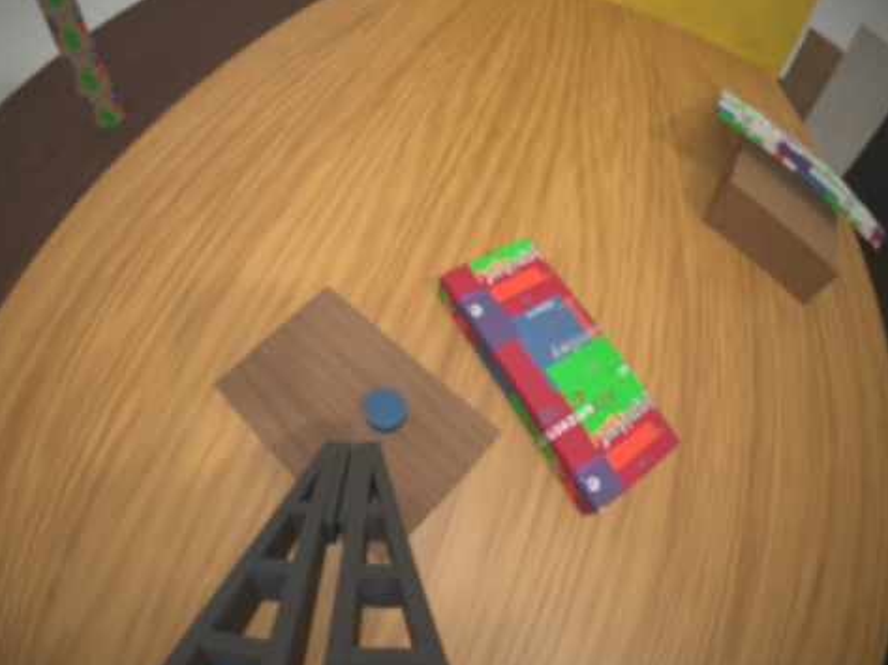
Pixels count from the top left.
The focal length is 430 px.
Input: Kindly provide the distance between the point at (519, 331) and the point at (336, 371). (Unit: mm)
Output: 61
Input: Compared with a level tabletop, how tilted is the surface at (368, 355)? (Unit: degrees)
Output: 0
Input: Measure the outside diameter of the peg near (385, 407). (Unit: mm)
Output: 12
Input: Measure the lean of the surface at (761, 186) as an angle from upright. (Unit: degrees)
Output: 90
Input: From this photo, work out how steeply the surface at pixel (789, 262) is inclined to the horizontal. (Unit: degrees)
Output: 90
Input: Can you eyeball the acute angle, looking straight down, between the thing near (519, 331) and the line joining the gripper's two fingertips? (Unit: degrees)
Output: 63
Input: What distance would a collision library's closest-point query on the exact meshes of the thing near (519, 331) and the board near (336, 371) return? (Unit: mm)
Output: 11
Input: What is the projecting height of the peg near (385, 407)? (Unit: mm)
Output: 6
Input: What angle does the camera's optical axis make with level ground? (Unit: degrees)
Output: 62
